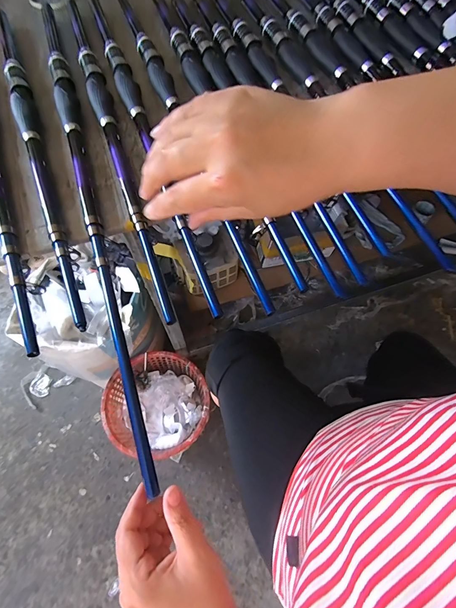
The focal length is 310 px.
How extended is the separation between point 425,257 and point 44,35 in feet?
4.29

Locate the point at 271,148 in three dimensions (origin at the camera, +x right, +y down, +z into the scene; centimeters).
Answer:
(2.5, -8.8, 19.0)

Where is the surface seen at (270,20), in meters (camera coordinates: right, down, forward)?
(0.070, -0.473, 0.577)

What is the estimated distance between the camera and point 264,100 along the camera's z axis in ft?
0.64

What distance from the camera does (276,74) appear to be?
1.686 ft

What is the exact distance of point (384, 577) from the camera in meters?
0.17

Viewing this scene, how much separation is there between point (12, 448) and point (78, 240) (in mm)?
977

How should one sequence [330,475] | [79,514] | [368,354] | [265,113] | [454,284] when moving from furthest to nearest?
[454,284]
[368,354]
[79,514]
[330,475]
[265,113]

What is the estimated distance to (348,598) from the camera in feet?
0.58

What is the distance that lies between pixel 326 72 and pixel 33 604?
1.42 m

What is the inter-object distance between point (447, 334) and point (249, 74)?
1158mm

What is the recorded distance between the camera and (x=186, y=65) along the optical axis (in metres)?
0.52

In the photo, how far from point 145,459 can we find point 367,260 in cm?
123.2

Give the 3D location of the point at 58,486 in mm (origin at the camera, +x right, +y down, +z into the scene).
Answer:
(-543, 591, 925)

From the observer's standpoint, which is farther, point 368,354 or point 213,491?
point 368,354

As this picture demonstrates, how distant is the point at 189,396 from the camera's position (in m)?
0.89

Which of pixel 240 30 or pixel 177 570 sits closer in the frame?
pixel 177 570

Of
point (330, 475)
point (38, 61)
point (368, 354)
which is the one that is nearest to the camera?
point (330, 475)

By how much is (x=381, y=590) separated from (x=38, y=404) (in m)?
1.18

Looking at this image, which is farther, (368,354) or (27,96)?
(368,354)

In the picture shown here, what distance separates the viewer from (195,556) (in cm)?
21.5

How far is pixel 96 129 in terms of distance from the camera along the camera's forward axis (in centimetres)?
46.8

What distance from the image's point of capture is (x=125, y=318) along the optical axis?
761 millimetres
